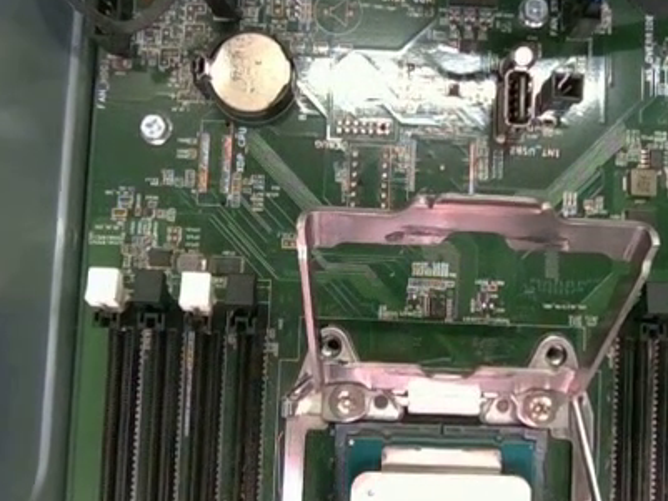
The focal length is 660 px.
> Estimate the camera's range to the motherboard at column 425, row 128.
17 centimetres.
> Tell me the distance from the camera to the surface at column 190, row 446.
16 centimetres.
> depth of the coin battery at column 250, row 72
17 centimetres.
> Find the depth of the surface at column 407, row 405.
16 centimetres.
> How far apart are the motherboard at column 425, row 128 and the surface at column 547, row 431 in real space, point to point?
8 centimetres.
> Depth estimate for the surface at column 149, row 330, please.
16 centimetres.
